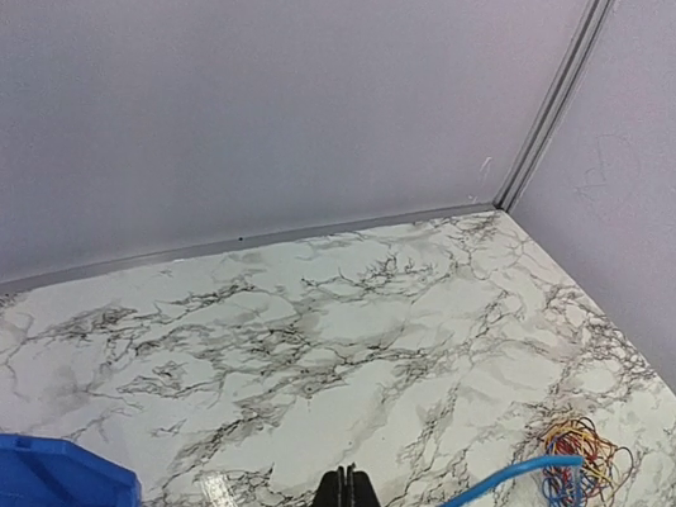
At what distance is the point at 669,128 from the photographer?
1.717ft

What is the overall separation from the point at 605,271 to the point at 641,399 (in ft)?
0.842

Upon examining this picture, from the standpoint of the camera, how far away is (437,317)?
52.8cm

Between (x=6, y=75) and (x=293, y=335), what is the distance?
0.396 m

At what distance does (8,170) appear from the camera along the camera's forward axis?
0.341 meters

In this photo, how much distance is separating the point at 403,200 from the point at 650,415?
517 mm

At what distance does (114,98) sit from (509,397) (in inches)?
21.09

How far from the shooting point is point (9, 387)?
319 mm

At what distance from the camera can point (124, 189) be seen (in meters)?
0.433

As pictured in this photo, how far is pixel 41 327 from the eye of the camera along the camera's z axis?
377mm

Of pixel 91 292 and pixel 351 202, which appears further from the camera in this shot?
pixel 351 202

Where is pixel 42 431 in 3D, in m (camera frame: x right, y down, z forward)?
(-0.269, 0.158, 0.300)

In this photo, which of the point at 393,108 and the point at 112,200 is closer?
the point at 112,200

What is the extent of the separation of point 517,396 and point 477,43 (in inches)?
18.42

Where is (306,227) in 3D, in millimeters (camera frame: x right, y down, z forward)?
(-45, -38, 623)

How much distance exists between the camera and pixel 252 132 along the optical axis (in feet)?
1.544

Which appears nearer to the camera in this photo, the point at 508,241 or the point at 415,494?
the point at 415,494

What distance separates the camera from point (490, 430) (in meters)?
0.414

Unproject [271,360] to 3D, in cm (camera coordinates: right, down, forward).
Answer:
(-6.9, 11.0, 42.7)

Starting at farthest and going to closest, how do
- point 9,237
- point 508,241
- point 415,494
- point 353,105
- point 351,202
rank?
point 508,241
point 351,202
point 353,105
point 9,237
point 415,494

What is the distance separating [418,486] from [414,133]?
1.507 ft

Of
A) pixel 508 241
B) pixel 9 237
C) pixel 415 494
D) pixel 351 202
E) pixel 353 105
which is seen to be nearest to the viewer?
pixel 415 494

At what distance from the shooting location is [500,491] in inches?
14.20
